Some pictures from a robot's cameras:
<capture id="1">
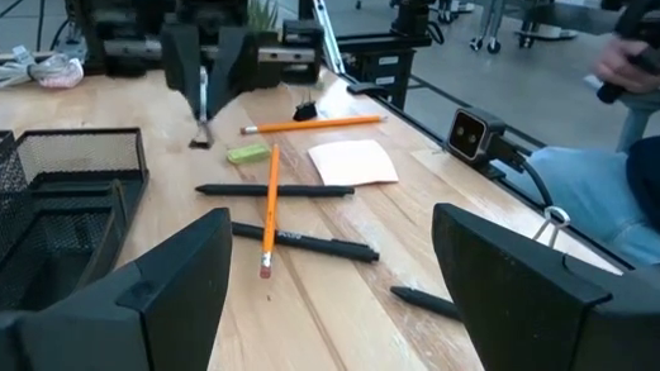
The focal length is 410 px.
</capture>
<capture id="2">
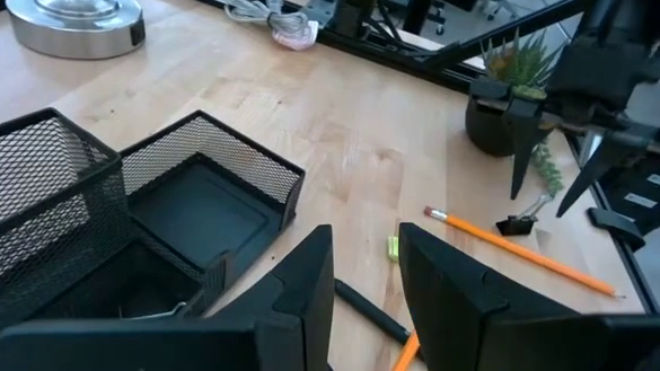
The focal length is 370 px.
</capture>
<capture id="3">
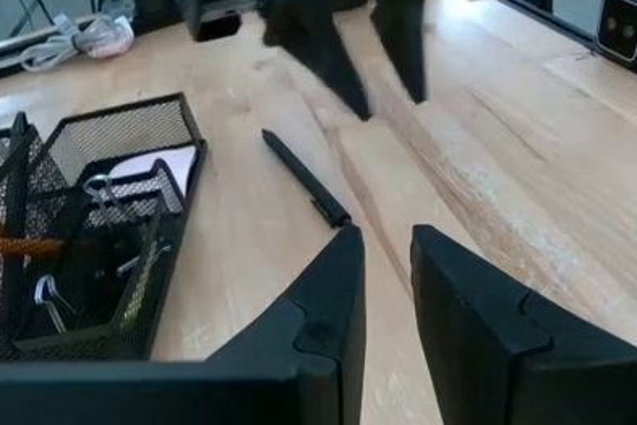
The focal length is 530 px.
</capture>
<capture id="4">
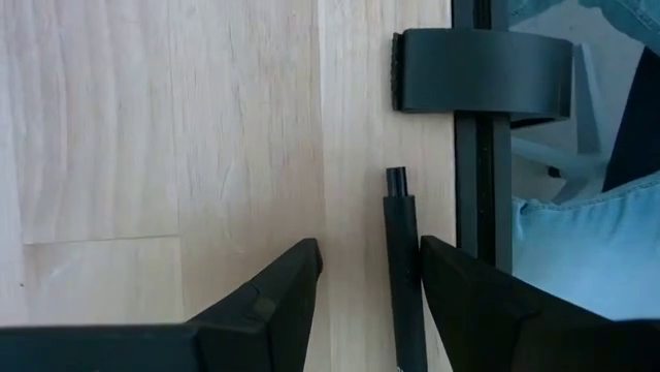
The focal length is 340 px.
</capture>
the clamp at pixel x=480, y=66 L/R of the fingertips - Right
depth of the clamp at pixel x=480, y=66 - 0.085 m
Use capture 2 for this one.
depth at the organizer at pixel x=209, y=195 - 0.290 m
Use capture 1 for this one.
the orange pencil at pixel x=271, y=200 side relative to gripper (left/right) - Left
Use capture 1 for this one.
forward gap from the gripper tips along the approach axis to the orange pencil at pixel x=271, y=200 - 0.214 m
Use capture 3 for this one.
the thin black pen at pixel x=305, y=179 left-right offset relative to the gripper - Left: 0.030 m
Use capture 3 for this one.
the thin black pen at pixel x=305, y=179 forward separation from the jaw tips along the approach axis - 0.238 m
